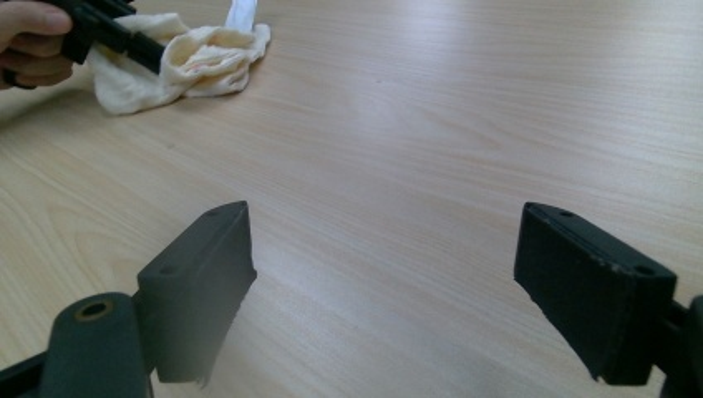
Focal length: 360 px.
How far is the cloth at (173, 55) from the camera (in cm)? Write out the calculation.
Real span ≈ 15.8 cm
Edges: (94, 71), (269, 36)
Apparent span = sqrt((269 - 94)^2 + (71 - 36)^2) = 178 px
Depth = focal length * real span / apparent span = 360 * 15.8 / 178 = 32.0 cm
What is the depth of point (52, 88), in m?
0.369
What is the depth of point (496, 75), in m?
0.263
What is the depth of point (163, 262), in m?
0.068
